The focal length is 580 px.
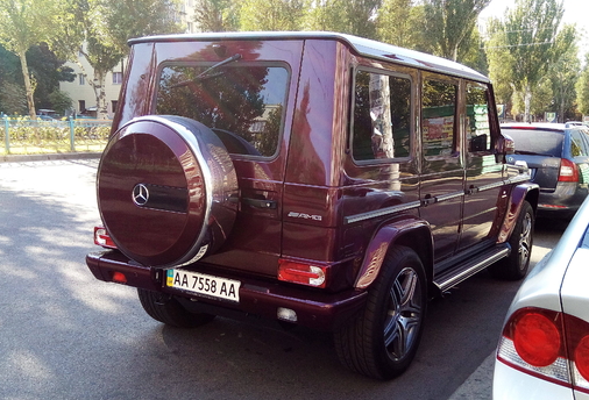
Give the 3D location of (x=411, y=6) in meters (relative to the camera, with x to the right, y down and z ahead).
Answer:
(6.31, -10.46, 31.15)

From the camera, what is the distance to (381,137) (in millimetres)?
3599

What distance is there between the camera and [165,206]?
3.18m

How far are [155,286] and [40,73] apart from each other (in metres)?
52.9

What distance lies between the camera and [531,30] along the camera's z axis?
41.3 meters

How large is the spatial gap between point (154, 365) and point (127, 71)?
6.59ft

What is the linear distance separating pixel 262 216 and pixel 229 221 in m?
0.19

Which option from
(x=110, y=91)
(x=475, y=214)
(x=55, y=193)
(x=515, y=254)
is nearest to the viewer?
(x=475, y=214)

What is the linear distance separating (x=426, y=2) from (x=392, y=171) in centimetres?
3032

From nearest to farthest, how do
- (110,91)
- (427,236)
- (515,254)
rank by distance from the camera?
(427,236), (515,254), (110,91)

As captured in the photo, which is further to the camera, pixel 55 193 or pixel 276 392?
pixel 55 193

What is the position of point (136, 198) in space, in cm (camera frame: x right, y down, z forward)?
(-89, -1, 327)

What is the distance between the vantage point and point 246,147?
3.42 meters

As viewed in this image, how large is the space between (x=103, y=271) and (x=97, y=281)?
1850 millimetres

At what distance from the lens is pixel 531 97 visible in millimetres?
45616

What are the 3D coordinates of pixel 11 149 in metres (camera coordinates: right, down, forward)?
(-8.96, -1.60, 18.37)

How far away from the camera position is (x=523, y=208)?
5.87m

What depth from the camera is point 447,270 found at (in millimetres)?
4375

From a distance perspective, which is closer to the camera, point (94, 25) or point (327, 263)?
point (327, 263)

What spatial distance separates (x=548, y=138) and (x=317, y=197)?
615 centimetres

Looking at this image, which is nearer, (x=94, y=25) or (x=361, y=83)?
(x=361, y=83)

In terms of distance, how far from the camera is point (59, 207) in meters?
9.12

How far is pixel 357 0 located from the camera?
2905cm
